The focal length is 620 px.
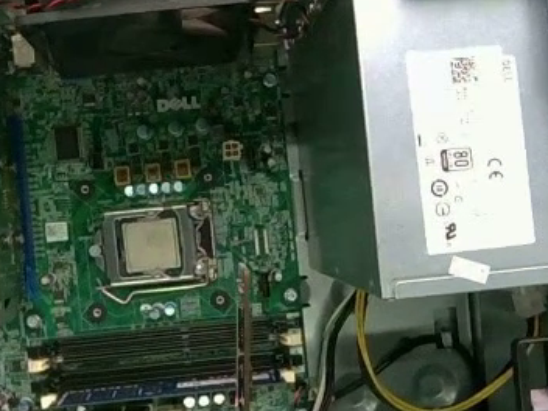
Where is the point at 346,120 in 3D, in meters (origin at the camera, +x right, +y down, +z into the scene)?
(0.030, -0.036, 0.270)

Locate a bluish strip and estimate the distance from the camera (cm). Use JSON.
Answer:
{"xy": [147, 389], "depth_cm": 35.2}

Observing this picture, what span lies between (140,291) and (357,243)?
0.15 meters

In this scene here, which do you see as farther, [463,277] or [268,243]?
[268,243]

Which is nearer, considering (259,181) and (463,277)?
(463,277)

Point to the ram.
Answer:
[242, 354]

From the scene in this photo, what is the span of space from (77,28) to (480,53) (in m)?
0.16

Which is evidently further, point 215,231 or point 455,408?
point 215,231

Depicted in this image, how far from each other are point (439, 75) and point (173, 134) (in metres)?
0.17

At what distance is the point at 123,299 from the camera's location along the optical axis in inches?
14.39

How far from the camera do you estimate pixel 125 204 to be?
1.204 ft

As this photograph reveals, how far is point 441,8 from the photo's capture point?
0.25 m

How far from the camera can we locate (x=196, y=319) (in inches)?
14.63

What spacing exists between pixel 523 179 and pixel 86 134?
243mm

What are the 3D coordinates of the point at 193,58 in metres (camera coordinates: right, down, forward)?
(-0.041, -0.075, 0.314)

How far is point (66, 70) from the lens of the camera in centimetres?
29.6

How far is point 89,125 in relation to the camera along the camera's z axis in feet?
1.20

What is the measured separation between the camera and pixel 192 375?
36.4cm

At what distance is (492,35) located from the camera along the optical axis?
25.0 centimetres
